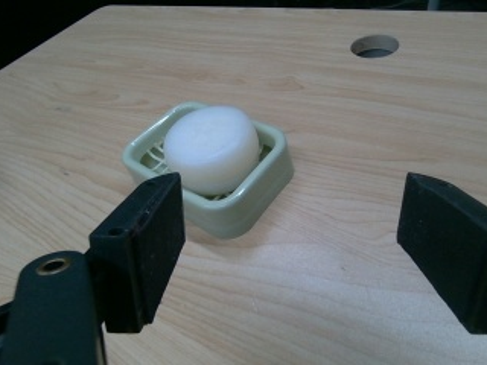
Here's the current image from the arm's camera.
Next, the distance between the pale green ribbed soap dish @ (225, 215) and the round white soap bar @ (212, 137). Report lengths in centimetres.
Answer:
5.2 centimetres
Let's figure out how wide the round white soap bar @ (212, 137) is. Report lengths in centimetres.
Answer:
I'd estimate 6.3 centimetres.
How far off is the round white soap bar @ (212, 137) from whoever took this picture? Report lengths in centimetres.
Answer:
Maybe 22.0 centimetres.
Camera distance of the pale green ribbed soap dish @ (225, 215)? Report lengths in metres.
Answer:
About 0.213 metres.
